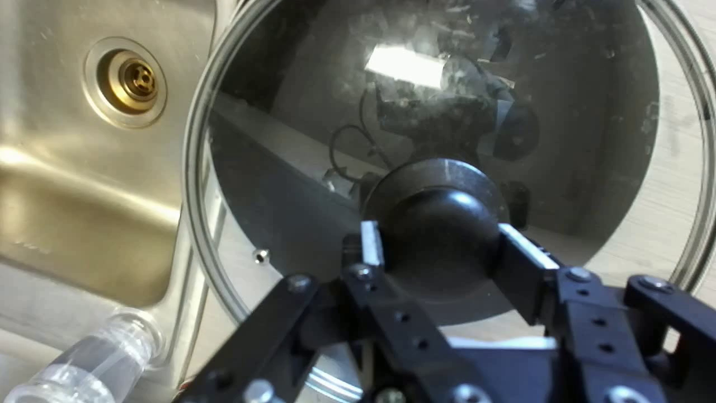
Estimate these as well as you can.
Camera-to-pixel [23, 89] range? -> 23.1 inches.
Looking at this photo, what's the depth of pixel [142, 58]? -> 22.1 inches.
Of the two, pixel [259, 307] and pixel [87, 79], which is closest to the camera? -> Pixel [259, 307].
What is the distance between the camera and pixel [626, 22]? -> 7.7 inches.
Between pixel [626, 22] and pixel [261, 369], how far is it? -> 8.7 inches.
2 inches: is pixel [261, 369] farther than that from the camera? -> Yes.
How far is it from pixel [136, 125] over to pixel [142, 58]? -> 3.7 inches.
